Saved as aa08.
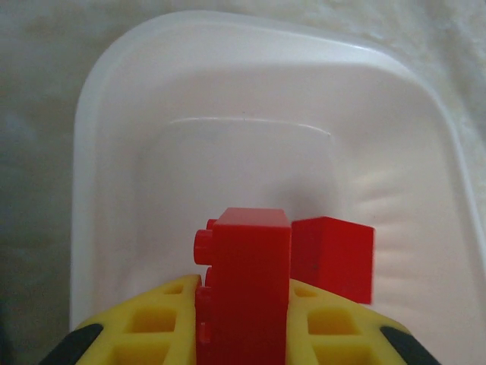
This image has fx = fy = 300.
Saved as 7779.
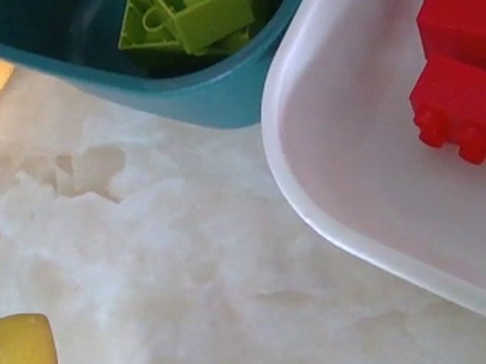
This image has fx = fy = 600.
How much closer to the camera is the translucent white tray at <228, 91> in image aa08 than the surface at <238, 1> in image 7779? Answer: 6.5 cm
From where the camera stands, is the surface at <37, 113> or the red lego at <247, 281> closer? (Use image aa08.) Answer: the red lego at <247, 281>
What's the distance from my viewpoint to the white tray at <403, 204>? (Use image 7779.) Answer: 22.7 cm
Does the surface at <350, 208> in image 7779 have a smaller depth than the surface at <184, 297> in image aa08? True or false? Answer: false
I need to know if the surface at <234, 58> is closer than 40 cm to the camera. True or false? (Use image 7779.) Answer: true
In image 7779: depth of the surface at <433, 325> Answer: 21.2 cm
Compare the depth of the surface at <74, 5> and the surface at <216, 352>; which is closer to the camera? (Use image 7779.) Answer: the surface at <216, 352>
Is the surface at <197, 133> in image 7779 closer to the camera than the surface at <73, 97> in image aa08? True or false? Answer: false
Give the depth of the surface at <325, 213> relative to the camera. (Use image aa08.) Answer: 18.3 cm
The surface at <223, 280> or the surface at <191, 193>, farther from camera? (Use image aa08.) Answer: the surface at <191, 193>
